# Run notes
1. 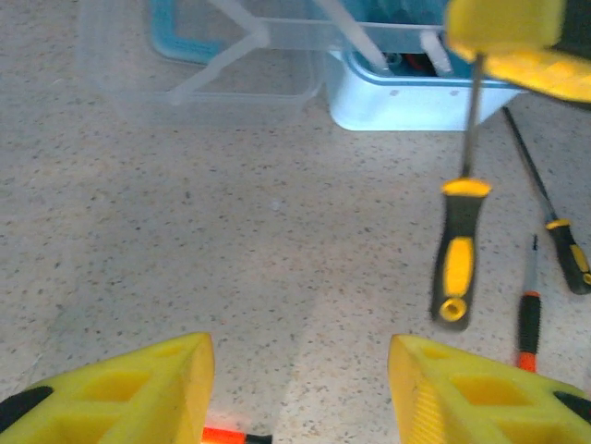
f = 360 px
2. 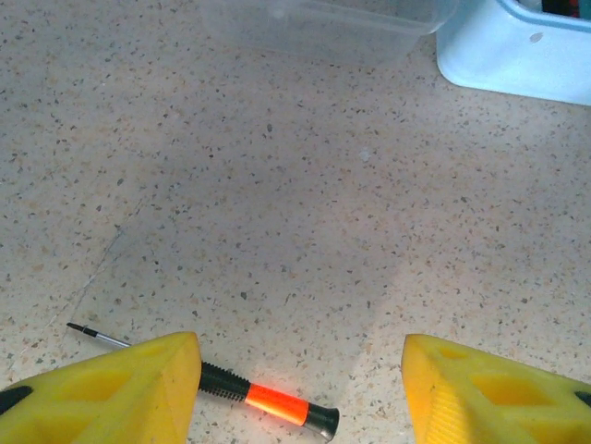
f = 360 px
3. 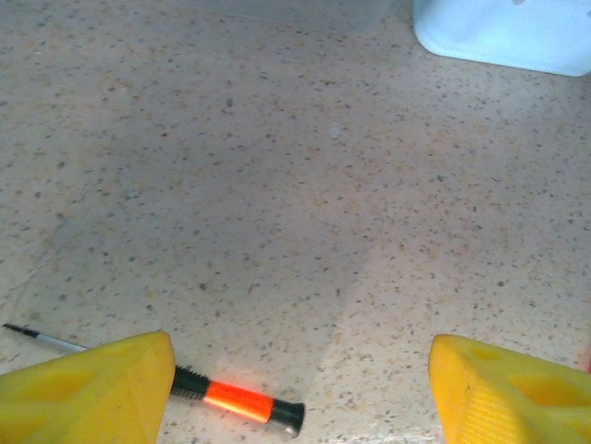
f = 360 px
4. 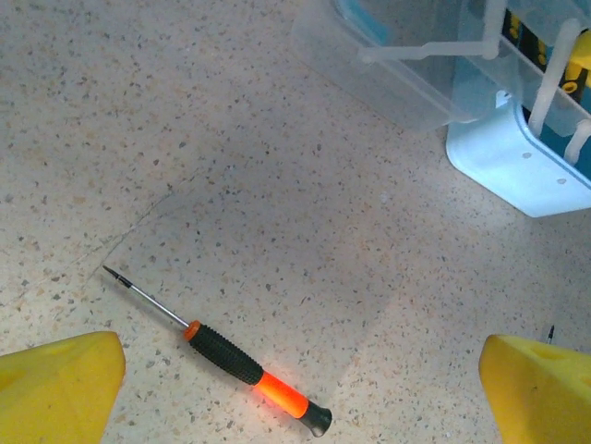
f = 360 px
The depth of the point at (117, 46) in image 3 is 20.1 cm.
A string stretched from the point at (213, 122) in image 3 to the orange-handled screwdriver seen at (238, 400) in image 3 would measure 14.6 cm.
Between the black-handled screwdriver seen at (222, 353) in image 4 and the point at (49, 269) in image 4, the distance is 9.0 cm.
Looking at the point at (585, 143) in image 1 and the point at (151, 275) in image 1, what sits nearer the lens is the point at (151, 275) in image 1.
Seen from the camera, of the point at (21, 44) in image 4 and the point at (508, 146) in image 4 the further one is the point at (508, 146) in image 4.
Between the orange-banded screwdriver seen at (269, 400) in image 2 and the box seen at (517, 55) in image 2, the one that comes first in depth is the orange-banded screwdriver.
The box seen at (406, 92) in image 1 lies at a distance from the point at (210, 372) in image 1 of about 22.3 cm.
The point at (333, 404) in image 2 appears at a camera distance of 19.5 cm.
